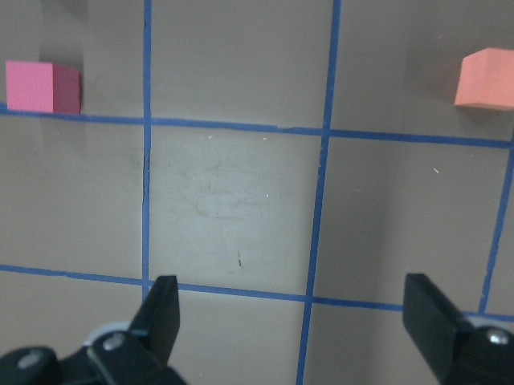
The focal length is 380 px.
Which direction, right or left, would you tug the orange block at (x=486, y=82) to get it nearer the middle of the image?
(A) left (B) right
A

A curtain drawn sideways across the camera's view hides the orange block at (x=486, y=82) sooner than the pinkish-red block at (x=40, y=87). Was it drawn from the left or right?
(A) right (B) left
A

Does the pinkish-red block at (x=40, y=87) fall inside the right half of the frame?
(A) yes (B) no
B

